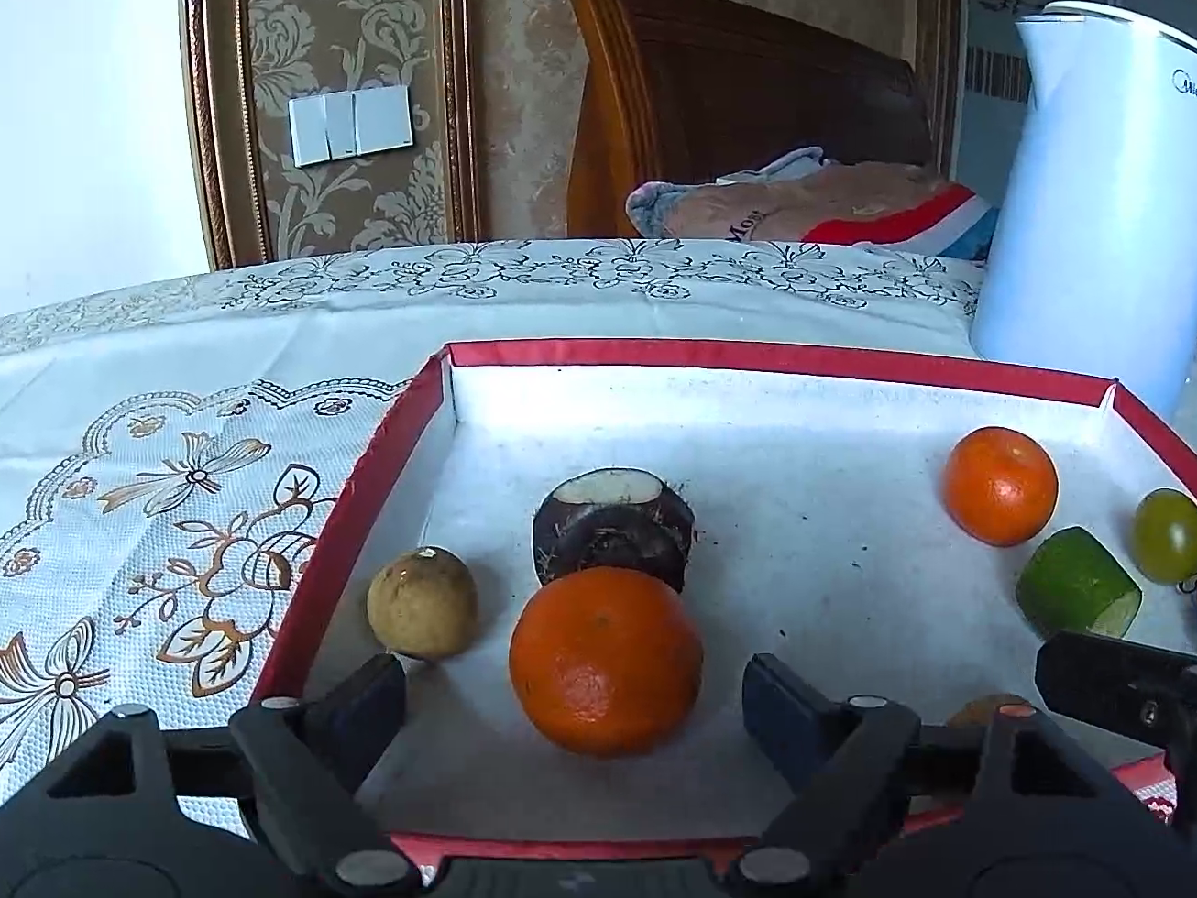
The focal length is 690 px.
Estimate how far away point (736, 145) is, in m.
1.213
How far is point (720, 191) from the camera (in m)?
1.037
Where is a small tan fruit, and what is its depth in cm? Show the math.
Position in the image: (422, 596)
Endpoints: (369, 621), (476, 590)
Size in pixels = √((476 - 369)² + (621 - 590)²) = 111 px
True size ≈ 2.8 cm
Distance = focal length × true size / size in pixels = 690 × 2.8 / 111 = 17.4 cm
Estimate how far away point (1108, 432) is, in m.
0.254
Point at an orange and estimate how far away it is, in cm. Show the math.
Position in the image: (605, 646)
Endpoints: (510, 652), (701, 671)
Size in pixels = √((701 - 510)² + (671 - 652)²) = 192 px
True size ≈ 4.1 cm
Distance = focal length × true size / size in pixels = 690 × 4.1 / 192 = 14.7 cm
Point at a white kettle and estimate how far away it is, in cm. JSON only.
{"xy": [1114, 253], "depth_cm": 25.8}
